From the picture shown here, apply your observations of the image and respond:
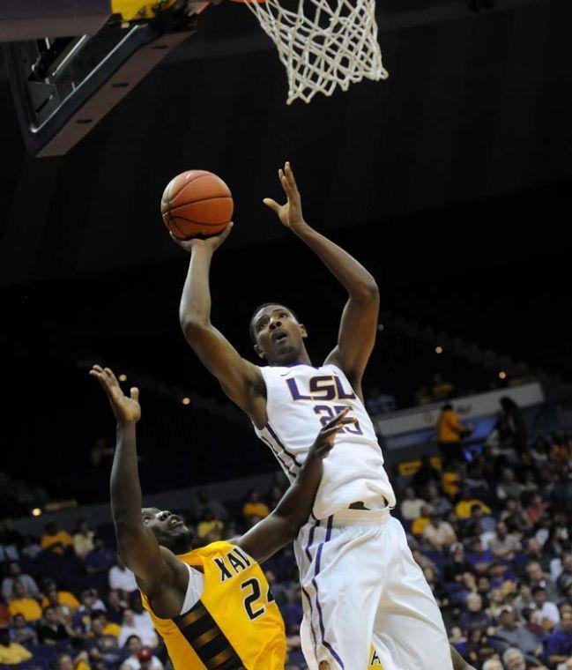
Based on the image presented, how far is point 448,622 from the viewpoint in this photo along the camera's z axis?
11305 millimetres

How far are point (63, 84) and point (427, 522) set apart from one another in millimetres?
8864

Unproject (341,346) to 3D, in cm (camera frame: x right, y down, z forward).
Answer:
(23, 4, 496)

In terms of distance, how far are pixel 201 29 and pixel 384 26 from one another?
233 cm

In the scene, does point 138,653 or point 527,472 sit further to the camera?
point 527,472

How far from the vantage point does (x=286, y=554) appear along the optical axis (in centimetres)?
1293

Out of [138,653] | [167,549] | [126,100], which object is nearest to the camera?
[167,549]

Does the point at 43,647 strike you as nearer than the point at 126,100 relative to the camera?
Yes

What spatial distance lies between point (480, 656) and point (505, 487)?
198 inches

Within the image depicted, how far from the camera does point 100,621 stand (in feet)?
34.3

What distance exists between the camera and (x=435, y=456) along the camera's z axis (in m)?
17.9

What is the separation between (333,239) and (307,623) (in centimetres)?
1272

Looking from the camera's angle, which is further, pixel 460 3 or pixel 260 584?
pixel 460 3

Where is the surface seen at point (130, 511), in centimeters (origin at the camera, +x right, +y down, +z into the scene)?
(-51, 58, 401)

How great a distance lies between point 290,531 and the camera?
4539 mm

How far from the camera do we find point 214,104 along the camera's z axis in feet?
48.5

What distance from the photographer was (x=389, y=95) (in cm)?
1563

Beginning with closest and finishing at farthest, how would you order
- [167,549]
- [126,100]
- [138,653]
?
[167,549]
[138,653]
[126,100]

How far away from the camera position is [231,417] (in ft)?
63.6

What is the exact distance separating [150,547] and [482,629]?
739 cm

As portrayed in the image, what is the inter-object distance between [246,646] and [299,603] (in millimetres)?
7345

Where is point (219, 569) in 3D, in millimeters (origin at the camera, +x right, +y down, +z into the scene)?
(-236, 838, 4352)

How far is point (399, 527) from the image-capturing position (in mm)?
4570
